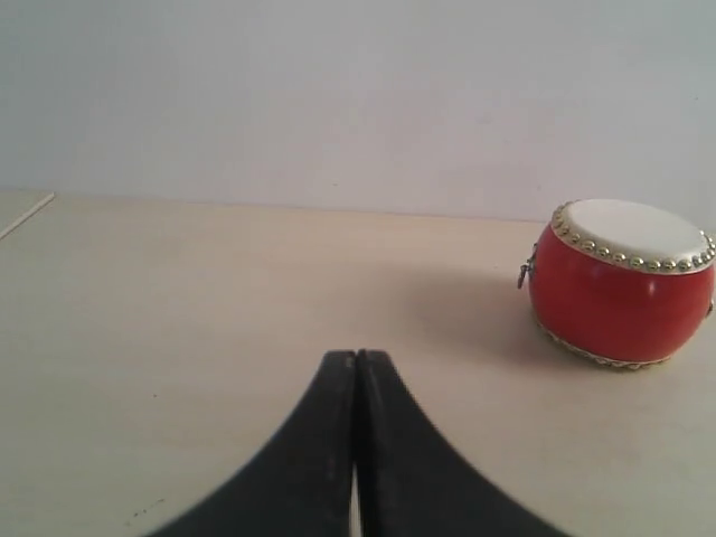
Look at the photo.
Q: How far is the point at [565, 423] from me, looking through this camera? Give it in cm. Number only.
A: 39.8
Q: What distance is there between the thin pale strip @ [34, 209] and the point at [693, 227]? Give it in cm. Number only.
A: 69.6
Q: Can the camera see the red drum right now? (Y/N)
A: Y
